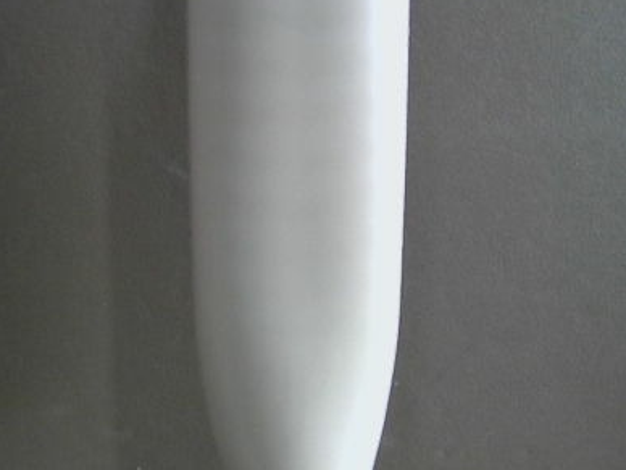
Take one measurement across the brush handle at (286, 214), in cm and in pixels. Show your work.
Physical span ≈ 3.4 cm
Edges: (192, 214), (400, 214)
Apparent span = 400 - 192 = 208 px
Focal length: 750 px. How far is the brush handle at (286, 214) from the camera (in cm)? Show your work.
Distance from the camera = focal length · physical span / apparent span = 750 · 3.4 / 208 = 12.3 cm
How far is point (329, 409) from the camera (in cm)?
11.2
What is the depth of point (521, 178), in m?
0.225
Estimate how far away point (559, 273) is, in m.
0.227
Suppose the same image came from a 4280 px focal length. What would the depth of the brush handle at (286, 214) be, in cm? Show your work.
Distance from the camera = focal length · physical span / apparent span = 4280 · 3.4 / 208 = 70.0 cm
